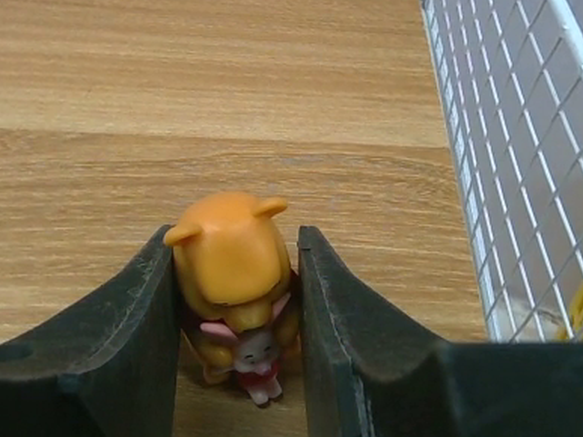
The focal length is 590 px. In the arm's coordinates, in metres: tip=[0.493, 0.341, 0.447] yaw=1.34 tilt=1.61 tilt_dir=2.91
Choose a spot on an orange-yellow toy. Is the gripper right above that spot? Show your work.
Orange-yellow toy: pixel (234, 270)
Spot straight below the gripper: (243, 272)
Offset right in the image ~ 0.000 m
Offset up in the image ~ -0.025 m
Image right, in the arm's axes = (cos(yaw), sin(yaw)) = (cos(1.34), sin(1.34)) = (0.229, 0.973)
Image up, in the arm's axes = (-sin(yaw), cos(yaw)) = (-0.973, 0.229)
Move = offset right * image right + offset up * image up = 0.000 * (0.229, 0.973) + (-0.025) * (-0.973, 0.229) = (0.024, -0.006) m
Target = tip + move = (0.493, 0.341) + (0.024, -0.006) = (0.517, 0.335) m
Distance to move = sqrt(0.024**2 + (-0.006)**2) = 0.025 m
Lined up (within 0.02 m)? 0.025 >= 0.02, so no
